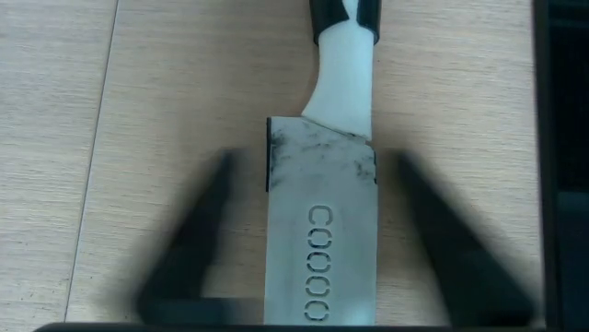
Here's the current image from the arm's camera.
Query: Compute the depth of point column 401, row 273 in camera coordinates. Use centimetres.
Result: Somewhere near 13.3 cm.
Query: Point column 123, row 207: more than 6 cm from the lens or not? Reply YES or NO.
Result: YES
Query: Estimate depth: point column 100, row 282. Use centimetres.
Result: Point column 100, row 282 sits about 13.5 cm away.
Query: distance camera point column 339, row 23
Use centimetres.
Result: It's about 12.9 cm away.
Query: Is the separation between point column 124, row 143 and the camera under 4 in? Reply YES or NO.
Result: NO
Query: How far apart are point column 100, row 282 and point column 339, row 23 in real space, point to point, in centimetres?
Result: About 15.6 cm apart.
